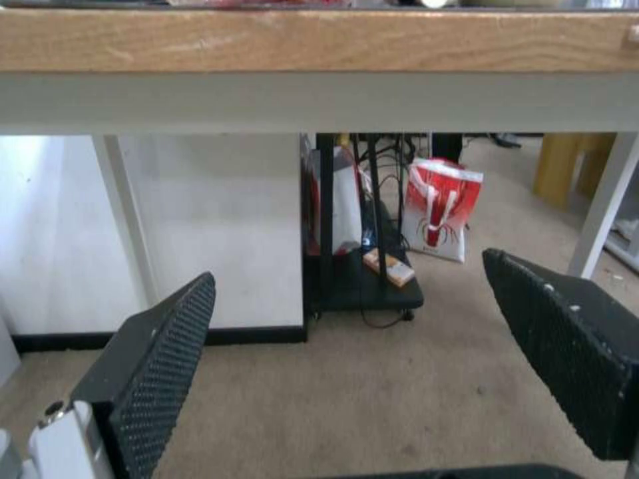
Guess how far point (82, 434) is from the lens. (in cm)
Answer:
It's about 6.1 cm away.
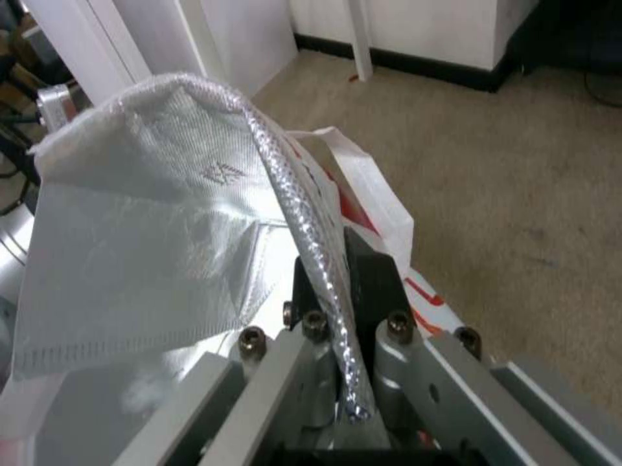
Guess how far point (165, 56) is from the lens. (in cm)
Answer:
It's about 116.7 cm away.
